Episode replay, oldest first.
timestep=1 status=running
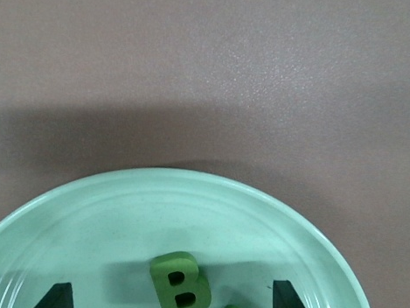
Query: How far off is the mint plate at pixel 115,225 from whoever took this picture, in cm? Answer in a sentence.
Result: Judging by eye, the mint plate at pixel 115,225 is 15.7 cm from the camera.
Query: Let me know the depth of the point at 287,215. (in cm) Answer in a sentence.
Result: The distance from the camera to the point at 287,215 is 14.0 cm.
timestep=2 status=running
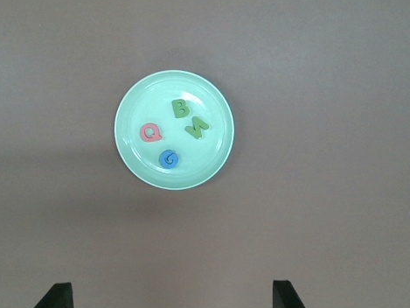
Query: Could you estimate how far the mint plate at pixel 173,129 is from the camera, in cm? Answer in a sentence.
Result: In camera coordinates, the mint plate at pixel 173,129 has a depth of 58.1 cm.
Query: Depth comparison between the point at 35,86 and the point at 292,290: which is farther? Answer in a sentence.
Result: Of the point at 35,86 and the point at 292,290, the more remote from the camera is the point at 35,86.
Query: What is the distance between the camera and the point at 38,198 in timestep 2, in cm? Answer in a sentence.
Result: Along the camera's viewing axis, the point at 38,198 in timestep 2 is 60.3 cm out.
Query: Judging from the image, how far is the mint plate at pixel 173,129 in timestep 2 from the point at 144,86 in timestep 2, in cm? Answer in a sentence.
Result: Taking depth into account, the mint plate at pixel 173,129 in timestep 2 and the point at 144,86 in timestep 2 are 8.6 cm apart.
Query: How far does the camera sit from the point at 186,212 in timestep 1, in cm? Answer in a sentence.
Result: The range from the camera to the point at 186,212 in timestep 1 is 15.7 cm.
